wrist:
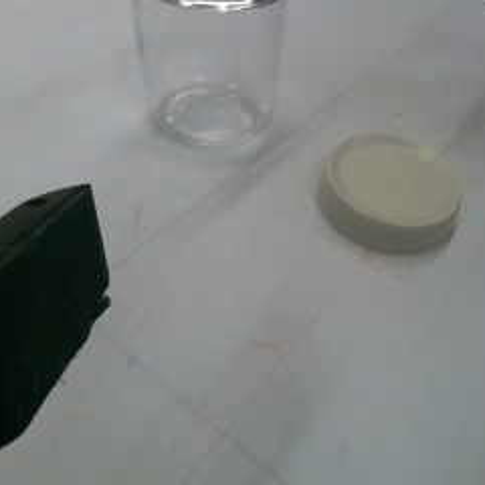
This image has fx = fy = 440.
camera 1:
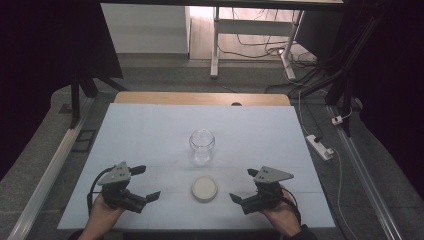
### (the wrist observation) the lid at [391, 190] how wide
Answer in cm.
8 cm

